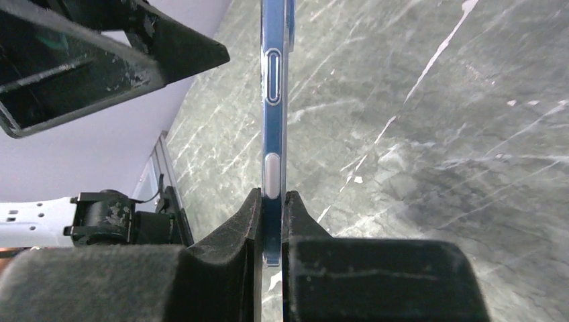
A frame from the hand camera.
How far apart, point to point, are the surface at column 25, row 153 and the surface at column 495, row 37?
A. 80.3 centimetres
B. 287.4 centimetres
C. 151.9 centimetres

A

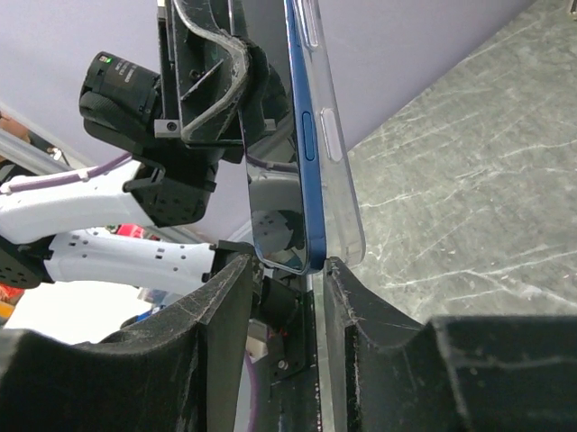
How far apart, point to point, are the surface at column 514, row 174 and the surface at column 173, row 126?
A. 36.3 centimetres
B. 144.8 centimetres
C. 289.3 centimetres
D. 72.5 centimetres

A

